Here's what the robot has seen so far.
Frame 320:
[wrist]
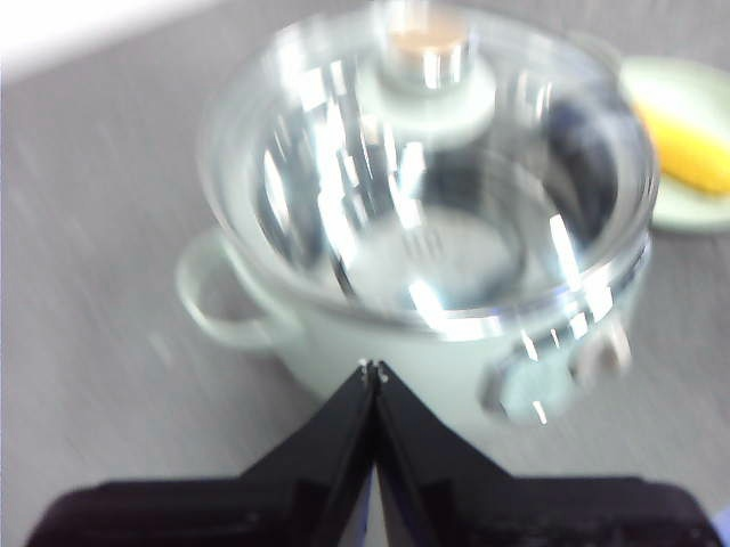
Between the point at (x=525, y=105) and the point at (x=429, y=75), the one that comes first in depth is the point at (x=429, y=75).
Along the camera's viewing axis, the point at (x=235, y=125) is 31.6 cm out.
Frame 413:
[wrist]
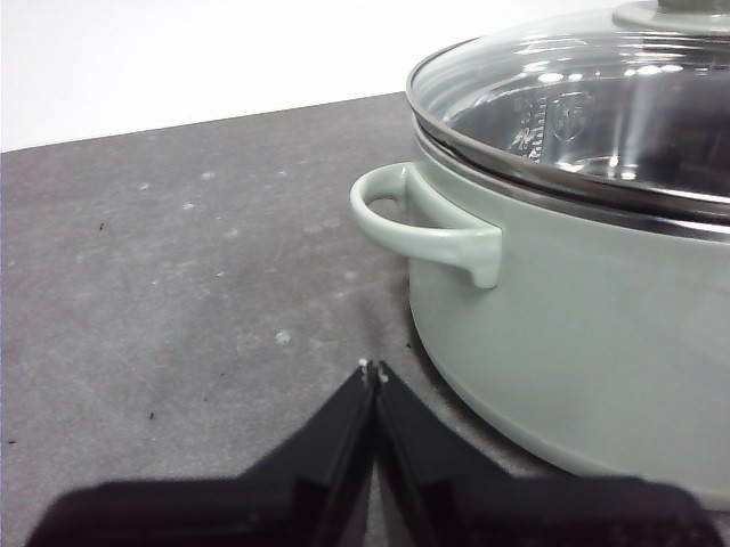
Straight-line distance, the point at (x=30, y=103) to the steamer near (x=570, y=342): 74.1 cm.
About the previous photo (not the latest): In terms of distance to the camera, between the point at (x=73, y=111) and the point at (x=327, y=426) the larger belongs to the point at (x=73, y=111).
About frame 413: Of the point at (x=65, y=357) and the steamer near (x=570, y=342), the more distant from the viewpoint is the point at (x=65, y=357).
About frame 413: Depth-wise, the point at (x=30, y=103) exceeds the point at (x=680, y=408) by 48.6 cm.
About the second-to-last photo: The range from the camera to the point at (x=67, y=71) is 66.7 cm.
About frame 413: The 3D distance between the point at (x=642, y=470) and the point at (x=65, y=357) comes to 32.8 cm.
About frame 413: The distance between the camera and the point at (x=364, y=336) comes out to 32.5 cm.
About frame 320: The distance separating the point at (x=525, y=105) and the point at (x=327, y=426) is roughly 28.2 cm.
